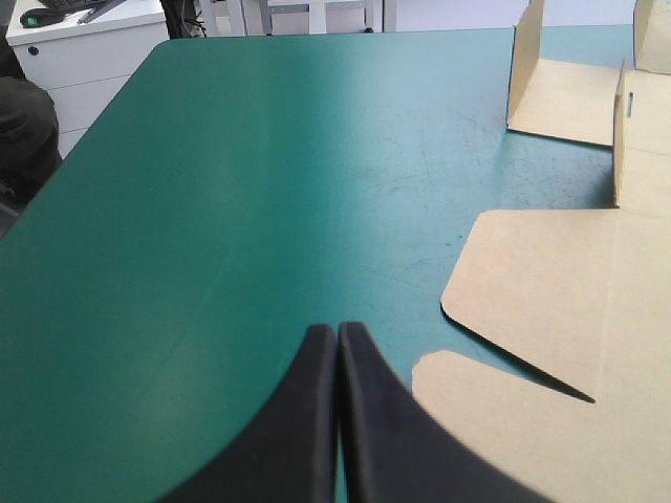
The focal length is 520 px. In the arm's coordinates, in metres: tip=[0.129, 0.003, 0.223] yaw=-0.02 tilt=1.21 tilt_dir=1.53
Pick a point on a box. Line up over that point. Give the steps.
Box: pixel (556, 304)
Spot straight below the gripper: below the picture
Error right in the picture ≈ 0.156 m
Error up in the picture ≈ 0.156 m
Picture right, in the arm's axes = (cos(yaw), sin(yaw)) = (cos(-0.02), sin(-0.02)) = (1.000, -0.020)
Picture up, in the arm's axes = (-sin(yaw), cos(yaw)) = (0.020, 1.000)
Move = error right · picture right + error up · picture up = 0.156 · (1.000, -0.020) + 0.156 · (0.020, 1.000) = (0.159, 0.153) m
Target = tip + move = (0.129, 0.003) + (0.159, 0.153) = (0.288, 0.156) m
Length of the move = √(0.159² + 0.153²) = 0.221 m
Already lined up (within 0.02 m)? 0.221 ≥ 0.02, so no
